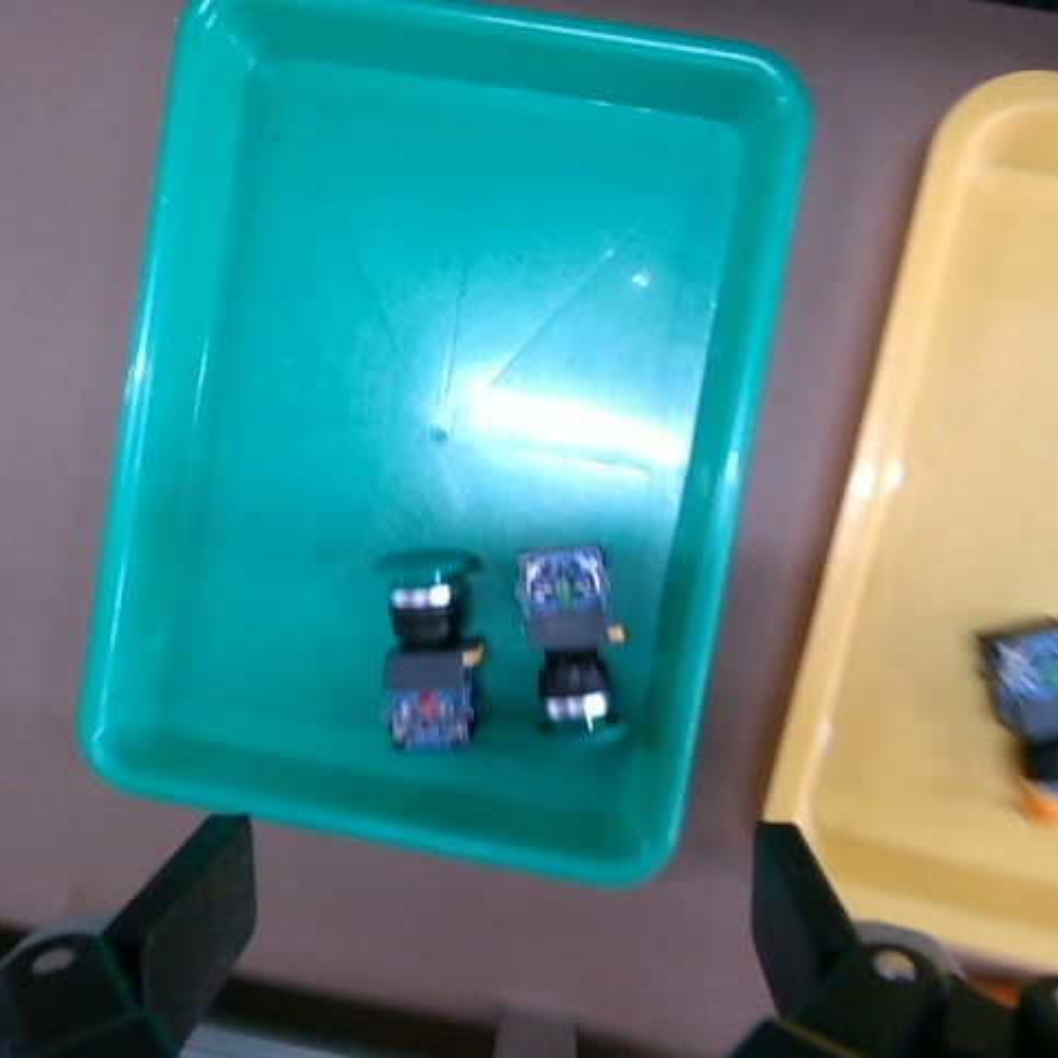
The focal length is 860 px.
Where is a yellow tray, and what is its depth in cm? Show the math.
Position in the image: (1048, 397)
Opposite edges: (1015, 76), (1015, 966)
Span in the image = 966 - 76 = 890 px
Real span ≈ 34.4 cm
Distance from the camera = focal length * real span / span in the image = 860 * 34.4 / 890 = 33.2 cm
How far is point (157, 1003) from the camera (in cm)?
11.4
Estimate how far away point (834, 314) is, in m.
0.349
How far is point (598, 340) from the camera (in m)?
0.354
